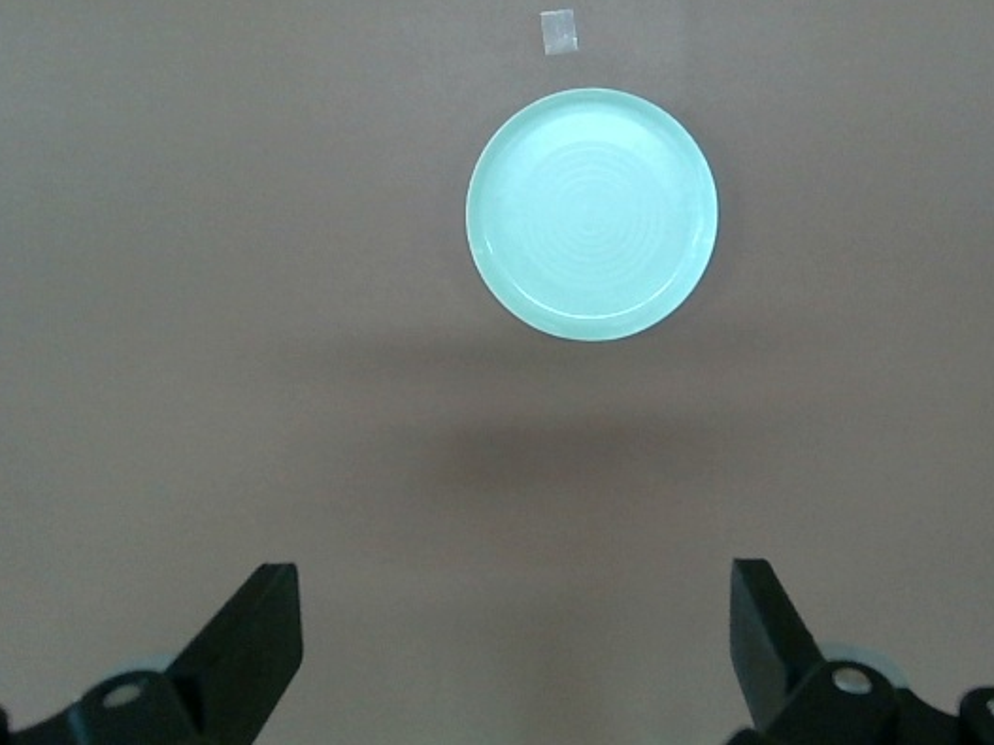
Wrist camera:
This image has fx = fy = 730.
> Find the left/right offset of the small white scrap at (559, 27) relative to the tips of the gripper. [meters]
I need to move sideways to line up with the small white scrap at (559, 27), and the move is 0.007 m to the right.
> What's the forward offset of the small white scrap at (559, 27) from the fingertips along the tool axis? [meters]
The small white scrap at (559, 27) lies ahead of the gripper tips, along the gripper axis, by 0.384 m.
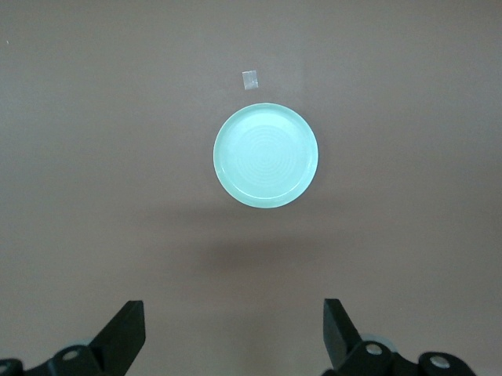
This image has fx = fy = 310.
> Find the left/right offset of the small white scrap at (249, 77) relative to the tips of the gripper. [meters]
I need to move sideways to line up with the small white scrap at (249, 77), and the move is 0.003 m to the right.
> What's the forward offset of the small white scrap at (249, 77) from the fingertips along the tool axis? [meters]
The small white scrap at (249, 77) lies ahead of the gripper tips, along the gripper axis, by 0.382 m.
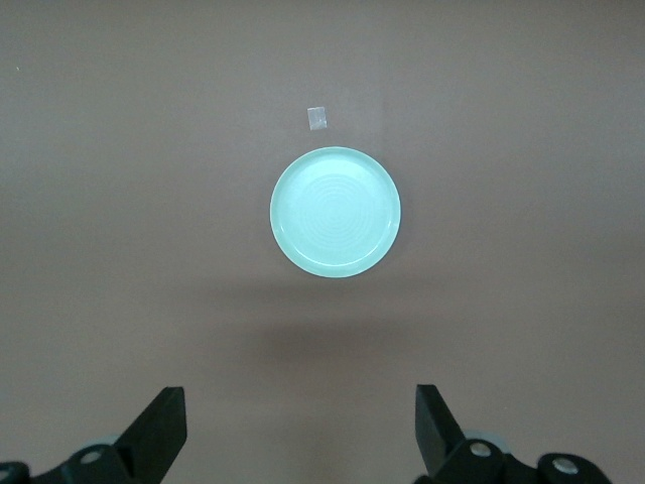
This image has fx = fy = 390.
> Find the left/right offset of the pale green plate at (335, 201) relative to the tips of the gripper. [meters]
I need to move sideways to line up with the pale green plate at (335, 201), and the move is 0.023 m to the right.
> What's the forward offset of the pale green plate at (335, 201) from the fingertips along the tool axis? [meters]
The pale green plate at (335, 201) lies ahead of the gripper tips, along the gripper axis, by 0.407 m.
